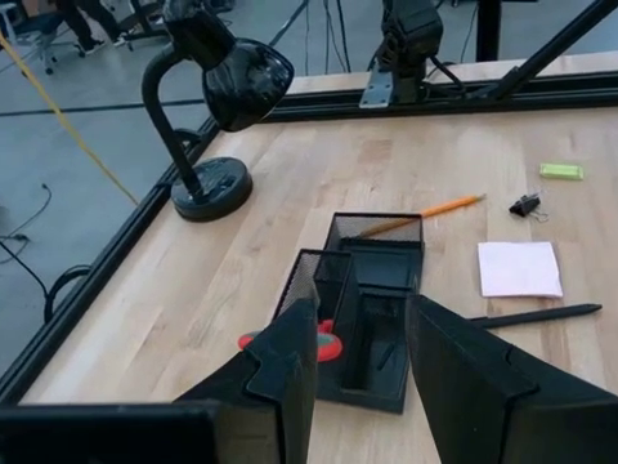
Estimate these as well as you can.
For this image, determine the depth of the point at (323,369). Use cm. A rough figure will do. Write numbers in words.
thirty-five centimetres
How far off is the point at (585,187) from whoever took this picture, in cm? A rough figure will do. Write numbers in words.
fifty centimetres
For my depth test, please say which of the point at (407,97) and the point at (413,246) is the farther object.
the point at (407,97)
